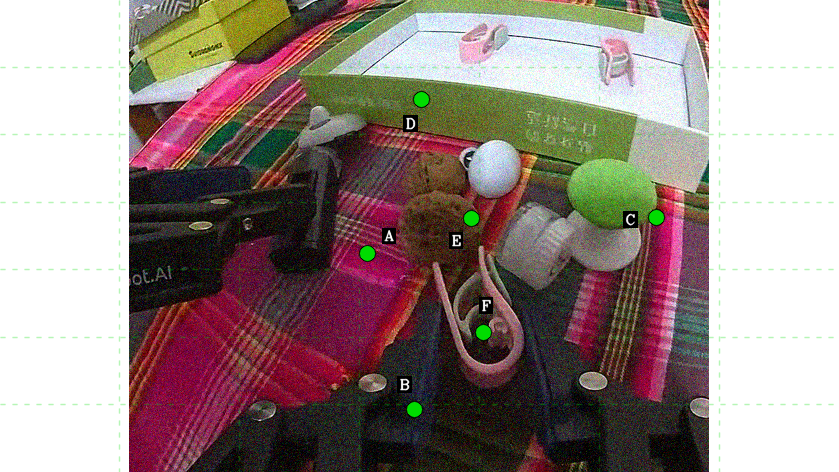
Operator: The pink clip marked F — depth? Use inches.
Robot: The pink clip marked F sits about 4.7 inches away.
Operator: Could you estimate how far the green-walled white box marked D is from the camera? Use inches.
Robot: 7.2 inches or so.
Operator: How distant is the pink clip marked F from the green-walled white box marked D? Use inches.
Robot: The distance is about 4.8 inches.
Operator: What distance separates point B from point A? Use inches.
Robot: Roughly 3.7 inches in a straight line.
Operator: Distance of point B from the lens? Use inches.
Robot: Somewhere near 3.0 inches.
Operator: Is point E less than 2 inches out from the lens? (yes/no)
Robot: no
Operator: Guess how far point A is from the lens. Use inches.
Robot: It's 6.4 inches away.
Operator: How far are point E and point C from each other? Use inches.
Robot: 3.3 inches
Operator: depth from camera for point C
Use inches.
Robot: Depth: 5.4 inches.
